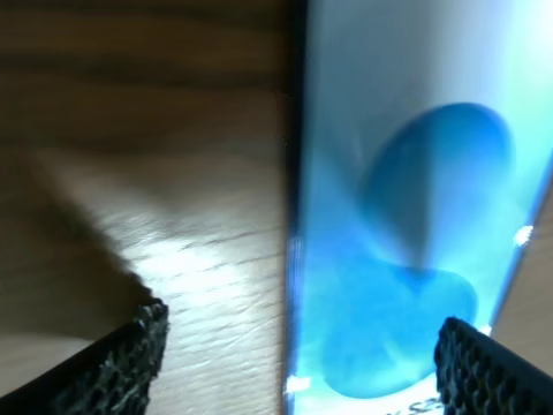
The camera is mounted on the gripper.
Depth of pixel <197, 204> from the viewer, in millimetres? Close to 83 mm.
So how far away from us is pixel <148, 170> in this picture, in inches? About 3.0 in from the camera.
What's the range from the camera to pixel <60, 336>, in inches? Estimated at 3.5 in.
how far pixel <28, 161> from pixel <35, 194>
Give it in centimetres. It comes to 0.6 cm.
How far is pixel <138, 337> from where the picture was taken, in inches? Roughly 3.5 in from the viewpoint.
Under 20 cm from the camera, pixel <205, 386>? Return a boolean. true
